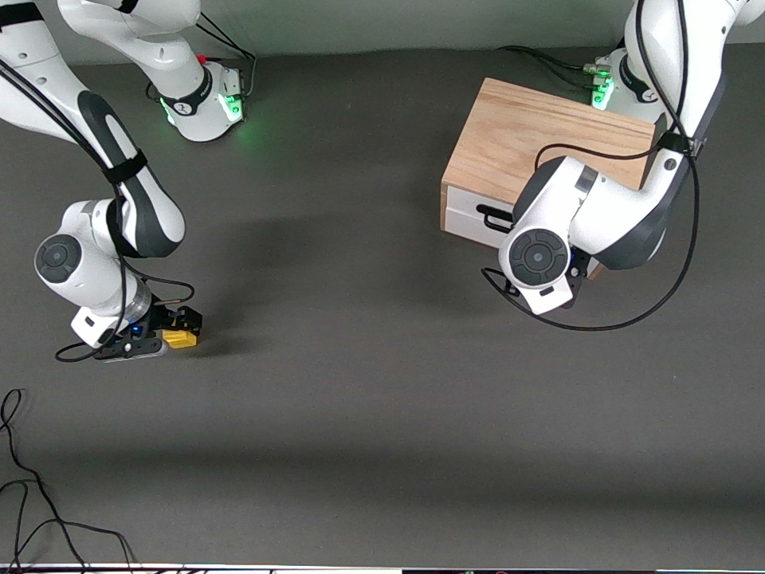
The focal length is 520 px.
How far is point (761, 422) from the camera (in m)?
0.985
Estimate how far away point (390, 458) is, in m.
0.996
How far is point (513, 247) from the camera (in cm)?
61.6
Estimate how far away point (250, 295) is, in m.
1.119
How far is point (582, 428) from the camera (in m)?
0.998
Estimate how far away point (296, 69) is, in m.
1.333
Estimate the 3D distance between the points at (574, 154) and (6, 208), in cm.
128.9
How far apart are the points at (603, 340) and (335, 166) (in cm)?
71.0
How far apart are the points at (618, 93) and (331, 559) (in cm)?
113.1
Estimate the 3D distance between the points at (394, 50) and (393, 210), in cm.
45.5
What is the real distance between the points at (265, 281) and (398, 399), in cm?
38.8
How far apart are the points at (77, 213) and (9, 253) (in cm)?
58.2
